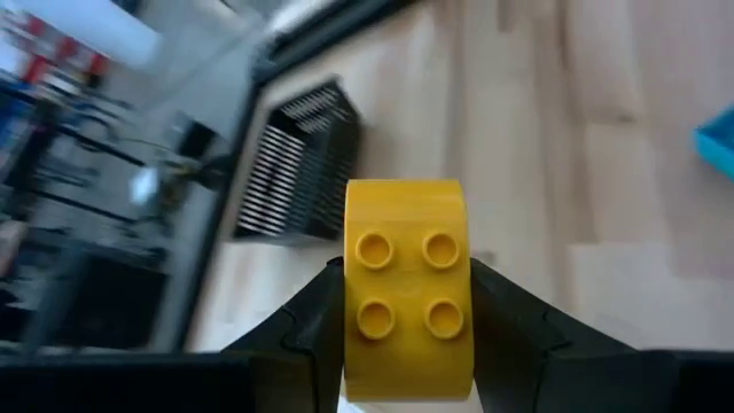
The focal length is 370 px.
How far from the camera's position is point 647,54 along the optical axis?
22.0 centimetres

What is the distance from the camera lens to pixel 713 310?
0.161m

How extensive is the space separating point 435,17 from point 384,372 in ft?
1.181

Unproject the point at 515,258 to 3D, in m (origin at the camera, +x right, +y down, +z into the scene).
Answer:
(0.088, 0.030, 0.225)

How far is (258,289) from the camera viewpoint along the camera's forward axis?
0.380 meters

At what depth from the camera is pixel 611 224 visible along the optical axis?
0.199 metres

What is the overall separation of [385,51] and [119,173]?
13.110ft

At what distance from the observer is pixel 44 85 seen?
331.6 centimetres

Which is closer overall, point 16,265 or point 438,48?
point 438,48

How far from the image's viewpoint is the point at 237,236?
0.344 meters

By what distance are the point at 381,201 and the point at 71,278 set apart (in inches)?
106.43

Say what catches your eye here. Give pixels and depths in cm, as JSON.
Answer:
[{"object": "yellow rounded brick", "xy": [408, 286], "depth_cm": 8.9}]

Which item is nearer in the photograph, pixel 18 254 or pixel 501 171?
pixel 501 171

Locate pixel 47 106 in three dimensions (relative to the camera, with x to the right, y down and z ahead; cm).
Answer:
(-267.6, -86.0, 304.7)

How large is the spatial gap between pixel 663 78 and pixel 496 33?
0.437ft

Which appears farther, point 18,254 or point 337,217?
point 18,254

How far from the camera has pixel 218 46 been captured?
12.650ft

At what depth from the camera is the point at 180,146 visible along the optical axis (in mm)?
2952
